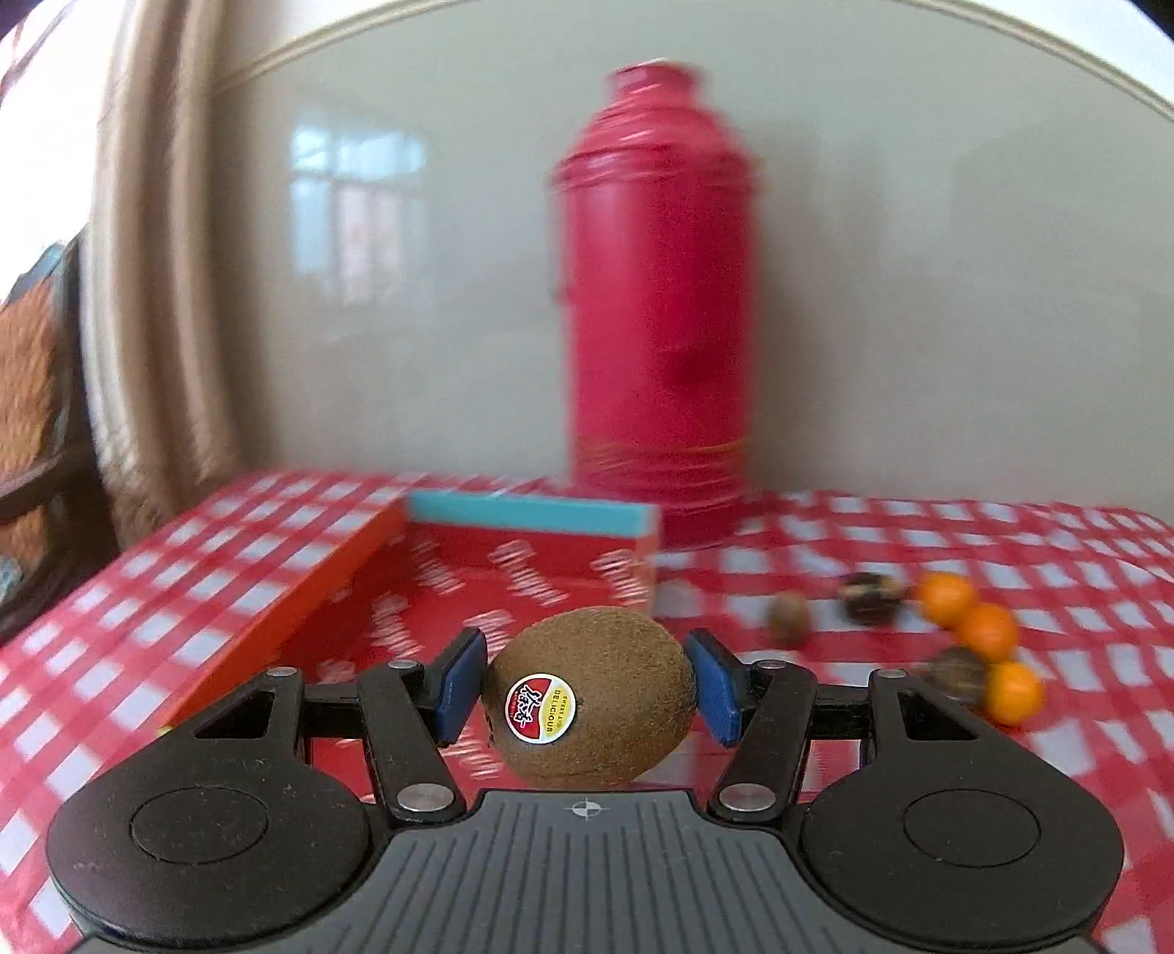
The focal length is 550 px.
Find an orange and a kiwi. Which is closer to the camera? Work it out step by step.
Orange: at (1012, 700), depth ≈ 19.5 cm
Kiwi: at (629, 677), depth ≈ 12.2 cm
Depths: 12.2 < 19.5
Closer to the camera: kiwi
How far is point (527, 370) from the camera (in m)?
0.521
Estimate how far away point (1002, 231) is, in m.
0.365
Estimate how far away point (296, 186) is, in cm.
48.5
